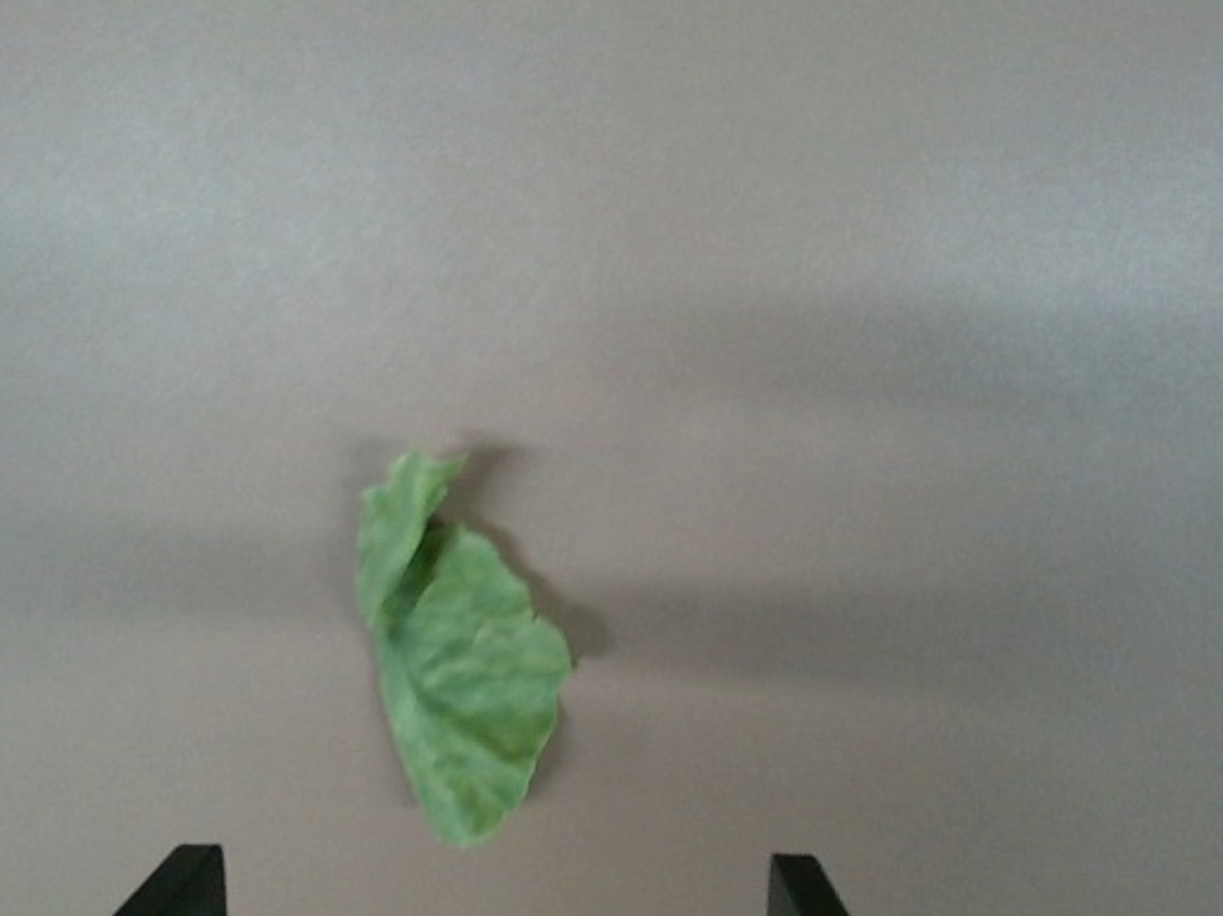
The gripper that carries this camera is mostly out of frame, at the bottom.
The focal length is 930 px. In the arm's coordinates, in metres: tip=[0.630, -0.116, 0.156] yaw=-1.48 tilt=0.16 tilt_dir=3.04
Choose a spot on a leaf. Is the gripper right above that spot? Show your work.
Leaf: at (472, 664)
Going straight down, the gripper lands at: (537, 637)
Gap right in the picture: about -0.023 m
Gap up in the picture: about -0.013 m
Picture right, in the arm's axes = (cos(yaw), sin(yaw)) = (cos(-1.48), sin(-1.48)) = (0.091, -0.996)
Picture up, in the arm's axes = (-sin(yaw), cos(yaw)) = (0.996, 0.091)
Move = gap right * picture right + gap up * picture up = -0.023 * (0.091, -0.996) + (-0.013) * (0.996, 0.091) = (-0.015, 0.022) m
Goal = tip + move = (0.630, -0.116) + (-0.015, 0.022) = (0.615, -0.094) m
Distance to move = sqrt((-0.015)^2 + 0.022^2) = 0.027 m
Lined up (within 0.02 m)? 0.027 >= 0.02, so no
